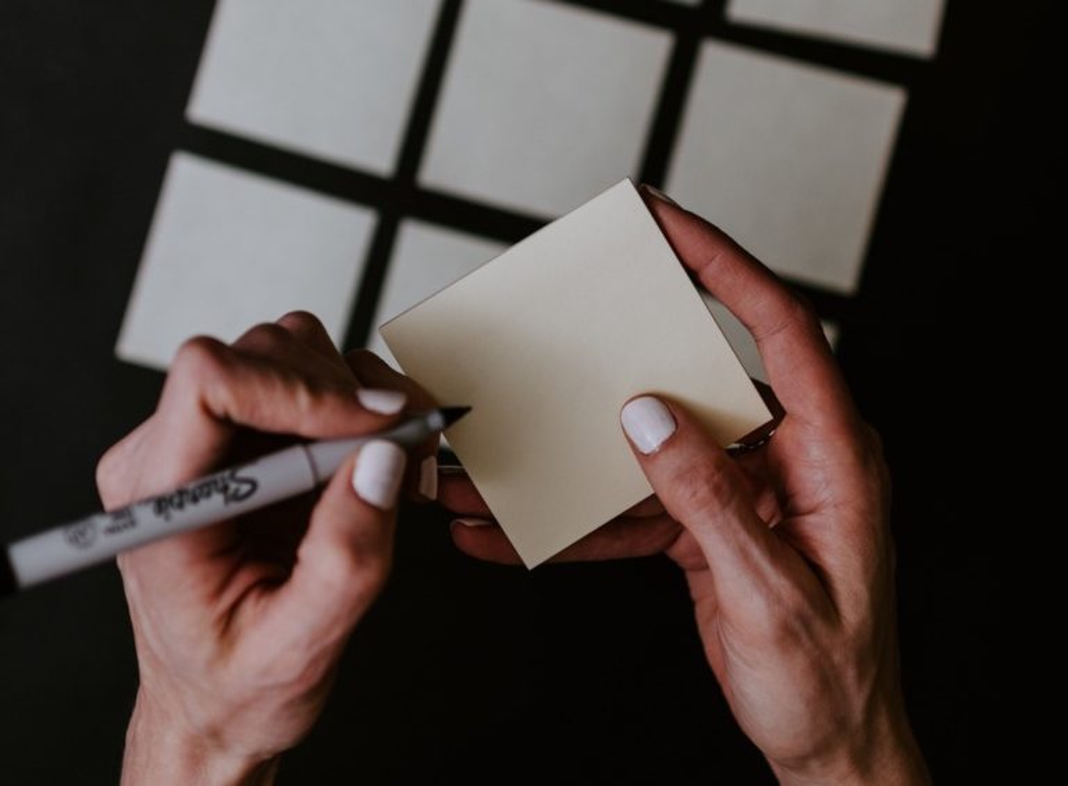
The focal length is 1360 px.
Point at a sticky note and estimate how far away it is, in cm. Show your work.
Location: (570, 367)
Edges: (481, 493), (662, 234)
Size in pixels = √((662 - 481)² + (493 - 234)²) = 316 px
Actual size ≈ 8.5 cm
Depth = focal length × actual size / size in pixels = 1360 × 8.5 / 316 = 36.6 cm
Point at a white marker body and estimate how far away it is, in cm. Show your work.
Location: (195, 507)
Edges: (11, 569), (441, 419)
Size in pixels = √((441 - 11)² + (569 - 419)²) = 455 px
Actual size ≈ 10.4 cm
Depth = focal length × actual size / size in pixels = 1360 × 10.4 / 455 = 31.1 cm
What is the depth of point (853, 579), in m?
0.365
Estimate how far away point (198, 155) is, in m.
0.547
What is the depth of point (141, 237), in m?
0.544
